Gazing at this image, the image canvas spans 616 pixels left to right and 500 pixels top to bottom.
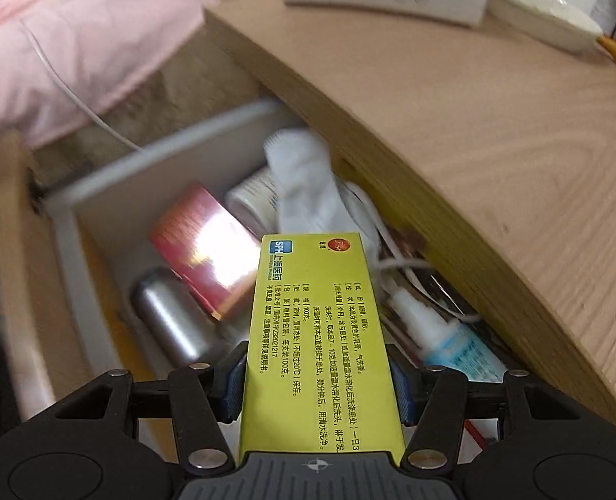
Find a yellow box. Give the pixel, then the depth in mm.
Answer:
(316, 352), 119 mm

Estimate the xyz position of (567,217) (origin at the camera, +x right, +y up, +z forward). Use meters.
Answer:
(0.109, 0.015, 0.129)

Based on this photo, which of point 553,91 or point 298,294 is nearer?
point 298,294

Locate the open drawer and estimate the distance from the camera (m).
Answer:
(73,246), 0.182 m

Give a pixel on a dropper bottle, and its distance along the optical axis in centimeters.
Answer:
[446,335], 21.3 centimeters

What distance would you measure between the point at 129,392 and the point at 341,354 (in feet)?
0.220

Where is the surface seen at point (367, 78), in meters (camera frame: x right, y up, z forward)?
(0.029, 0.084, 0.168)

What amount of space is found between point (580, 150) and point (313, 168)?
0.163 m

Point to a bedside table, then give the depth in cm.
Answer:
[497,137], 15.2 cm

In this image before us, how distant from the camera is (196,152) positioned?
0.244m

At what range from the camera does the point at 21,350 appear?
11.4 centimetres

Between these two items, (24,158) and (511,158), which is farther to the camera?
(24,158)

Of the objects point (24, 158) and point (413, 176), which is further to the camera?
point (24, 158)

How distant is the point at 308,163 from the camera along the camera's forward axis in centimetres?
23.5

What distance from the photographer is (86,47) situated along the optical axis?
264mm

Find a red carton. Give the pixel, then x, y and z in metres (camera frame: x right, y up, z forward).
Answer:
[203, 255], at (-0.067, -0.003, 0.235)

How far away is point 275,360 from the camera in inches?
4.63

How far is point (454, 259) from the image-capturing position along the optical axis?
0.446 feet

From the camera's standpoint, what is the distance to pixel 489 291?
126mm

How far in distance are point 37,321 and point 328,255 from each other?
13.1 cm

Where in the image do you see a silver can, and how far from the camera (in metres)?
[169, 315], 0.205 metres

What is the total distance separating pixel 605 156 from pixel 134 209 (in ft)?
0.984

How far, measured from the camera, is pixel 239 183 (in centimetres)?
28.9
